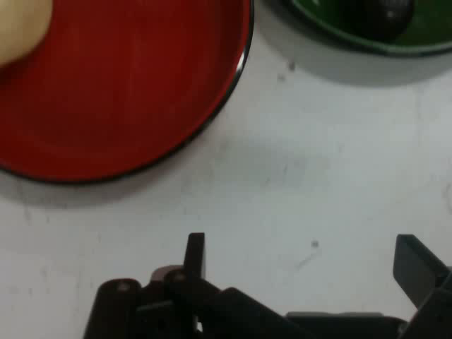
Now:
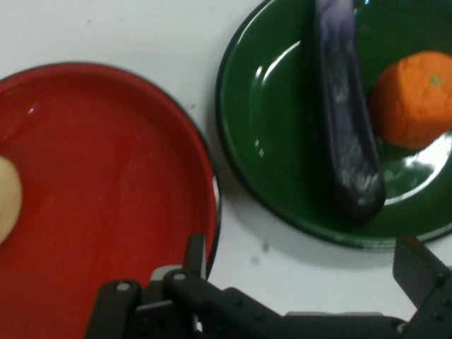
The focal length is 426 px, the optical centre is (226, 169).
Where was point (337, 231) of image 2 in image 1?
[365, 40]
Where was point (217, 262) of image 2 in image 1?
[244, 78]
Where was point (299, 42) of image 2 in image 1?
out of view
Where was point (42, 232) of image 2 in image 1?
[74, 40]
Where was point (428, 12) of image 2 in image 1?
out of view
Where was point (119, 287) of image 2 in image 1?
on the gripper
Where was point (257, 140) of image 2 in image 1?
out of view
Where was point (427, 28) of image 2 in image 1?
out of view
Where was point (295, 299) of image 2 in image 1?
[316, 112]
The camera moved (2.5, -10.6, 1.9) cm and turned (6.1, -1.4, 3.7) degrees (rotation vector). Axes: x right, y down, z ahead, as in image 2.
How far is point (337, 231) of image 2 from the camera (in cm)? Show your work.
Same point in image 1: (365, 40)
Lens distortion: small
Without the rotation = (365, 40) rotated by (-6.1, 1.4, -3.7) degrees = (366, 79)
Parallax in y = 79 − 231 = -152 px
Pixels from centre = 79 − 169 = -90 px
Depth = (focal length × move down − pixels from centre × move ahead) ÷ parallax = (426 × (-10.6) − (-90) × 1.9) ÷ (-152) = (-4515.6 − (-171)) ÷ (-152) = -4344.6 ÷ (-152) = 28.6 cm
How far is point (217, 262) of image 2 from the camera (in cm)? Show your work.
Same point in image 1: (244, 78)
Lens distortion: small
Without the rotation = (244, 78) rotated by (-6.1, 1.4, -3.7) degrees = (250, 123)
Parallax in y = 123 − 262 = -139 px
Pixels from centre = 123 − 169 = -46 px
Depth = (focal length × move down − pixels from centre × move ahead) ÷ parallax = (426 × (-10.6) − (-46) × 1.9) ÷ (-139) = (-4515.6 − (-87.4)) ÷ (-139) = -4428.2 ÷ (-139) = 31.9 cm
